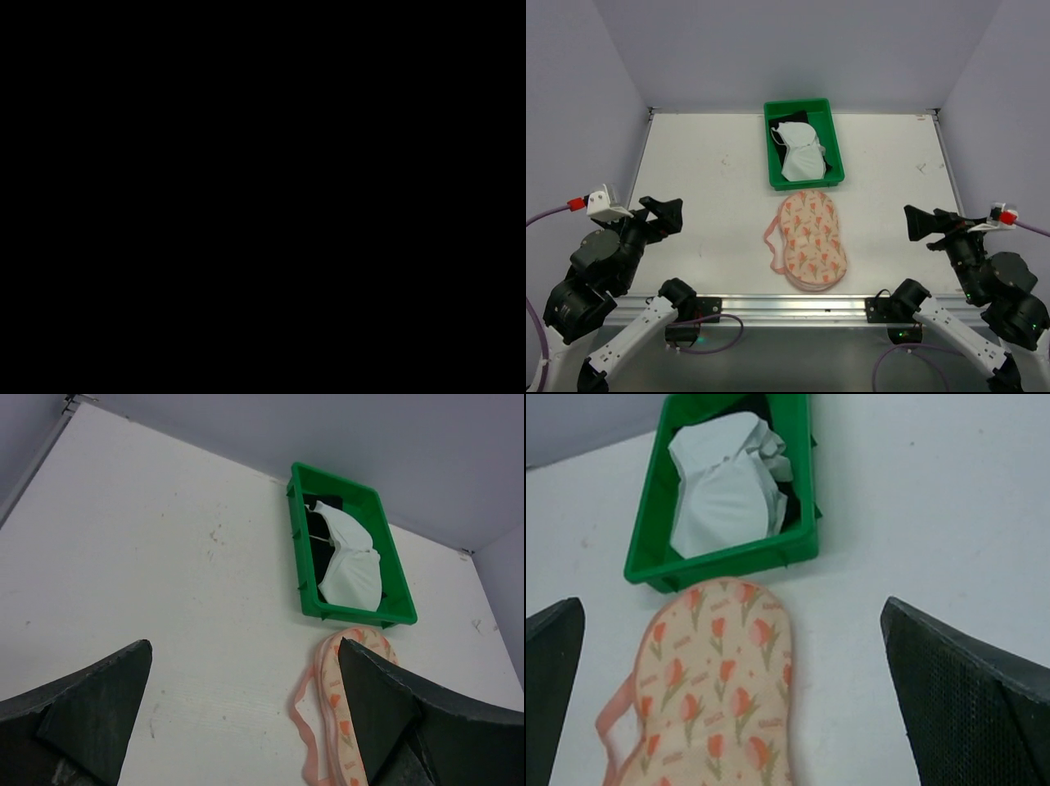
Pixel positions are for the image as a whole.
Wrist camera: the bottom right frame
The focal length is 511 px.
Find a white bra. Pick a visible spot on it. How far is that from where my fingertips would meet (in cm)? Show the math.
Where the fingertips would meet: pixel (728, 599), depth ~ 14.9 cm
White bra: pixel (723, 496), depth ~ 62.6 cm
Forward = object depth - fingertip depth = 62.6 - 14.9 = 47.7 cm
Right of the fingertips ~ -1.1 cm
Down from the fingertips ~ -6.8 cm
Distance = sqrt(forward**2 + right**2 + down**2) = sqrt(47.7**2 + (-1.1)**2 + (-6.8)**2) = 48.2 cm
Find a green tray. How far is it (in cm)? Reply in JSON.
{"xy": [723, 566], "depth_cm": 59.2}
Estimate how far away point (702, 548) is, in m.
0.63
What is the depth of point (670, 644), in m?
0.55
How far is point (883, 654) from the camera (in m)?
0.47
